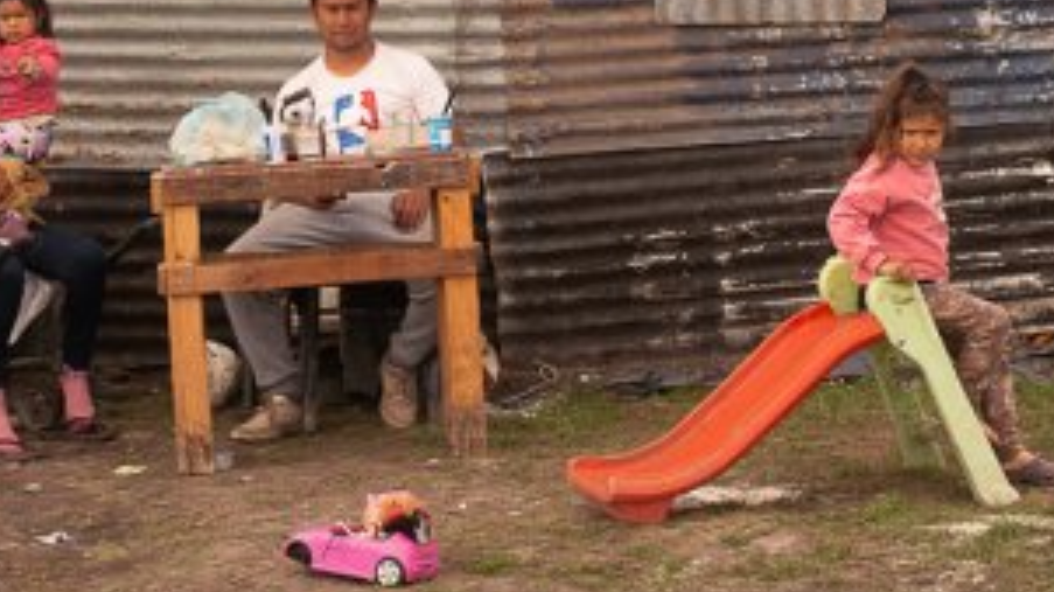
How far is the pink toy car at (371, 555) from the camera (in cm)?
655.1
